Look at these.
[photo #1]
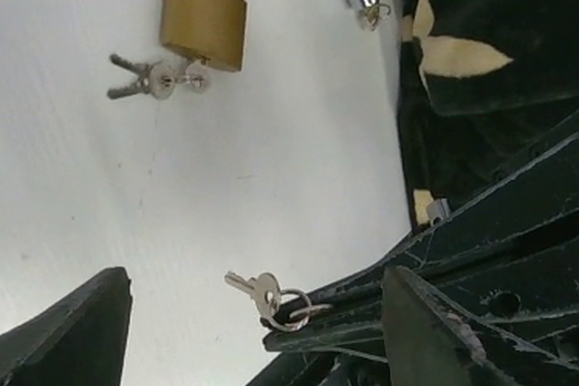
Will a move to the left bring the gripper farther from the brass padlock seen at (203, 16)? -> Nope.
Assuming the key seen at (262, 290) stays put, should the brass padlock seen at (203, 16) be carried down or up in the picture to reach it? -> Down.
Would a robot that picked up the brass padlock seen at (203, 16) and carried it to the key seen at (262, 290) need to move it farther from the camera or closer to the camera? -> Closer.
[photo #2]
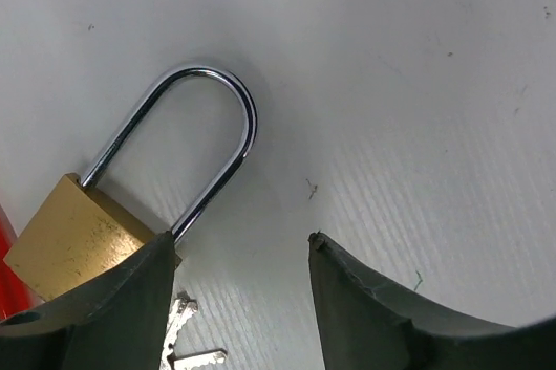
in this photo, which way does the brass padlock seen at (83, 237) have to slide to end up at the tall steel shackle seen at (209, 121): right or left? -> Right.
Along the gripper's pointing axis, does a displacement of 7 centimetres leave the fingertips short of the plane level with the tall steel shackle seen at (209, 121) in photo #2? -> Nope.
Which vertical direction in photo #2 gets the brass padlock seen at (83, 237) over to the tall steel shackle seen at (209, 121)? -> Up.
